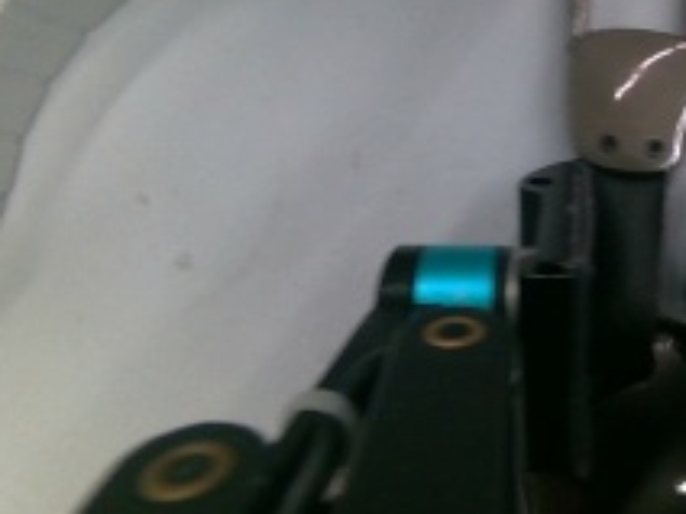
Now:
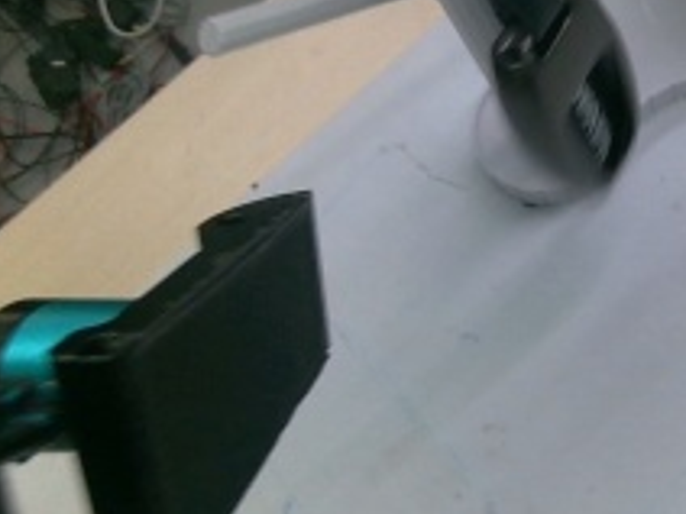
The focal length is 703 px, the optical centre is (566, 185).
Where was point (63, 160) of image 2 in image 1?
out of view
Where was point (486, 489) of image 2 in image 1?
out of view
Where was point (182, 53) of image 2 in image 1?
out of view
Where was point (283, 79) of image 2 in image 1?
out of view
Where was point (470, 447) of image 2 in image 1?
out of view
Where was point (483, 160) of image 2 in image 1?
out of view
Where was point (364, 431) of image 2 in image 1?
out of view
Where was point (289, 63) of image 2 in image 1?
out of view
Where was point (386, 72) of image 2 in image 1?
out of view
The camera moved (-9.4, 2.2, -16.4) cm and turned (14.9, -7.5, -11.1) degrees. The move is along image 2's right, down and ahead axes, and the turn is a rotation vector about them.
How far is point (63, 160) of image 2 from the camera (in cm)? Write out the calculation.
Match in image 1: out of view, so can't triangulate
Estimated depth ~ 105.5 cm
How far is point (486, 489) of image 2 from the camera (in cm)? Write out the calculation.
Match in image 1: out of view, so can't triangulate
Estimated depth ~ 25.5 cm
